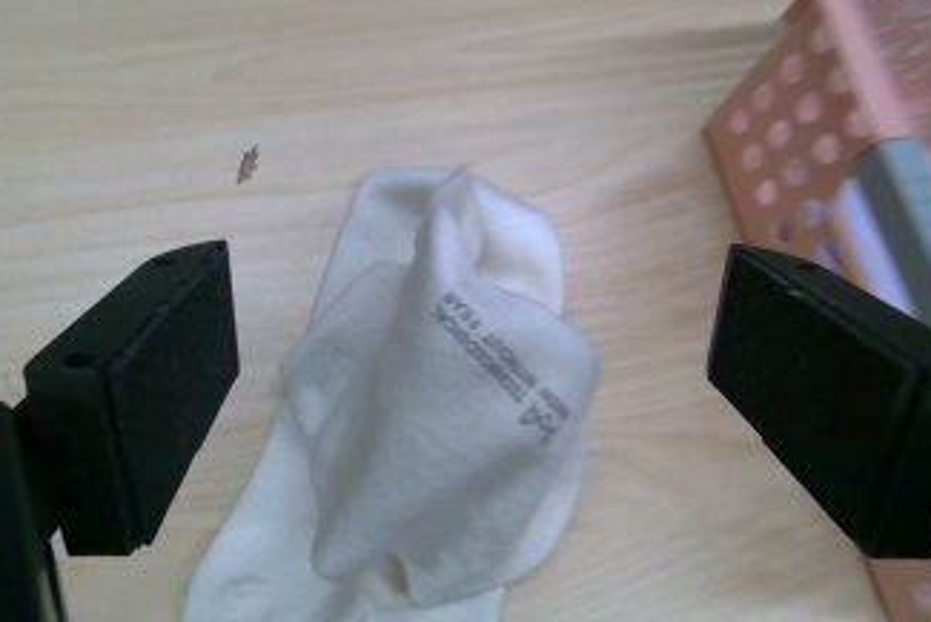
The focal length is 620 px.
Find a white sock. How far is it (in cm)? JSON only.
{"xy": [408, 500], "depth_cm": 13.7}
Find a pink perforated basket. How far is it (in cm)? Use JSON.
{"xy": [912, 18], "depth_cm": 21.8}
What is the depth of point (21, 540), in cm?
5.1
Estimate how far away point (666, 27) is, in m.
0.27
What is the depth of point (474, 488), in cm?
14.5
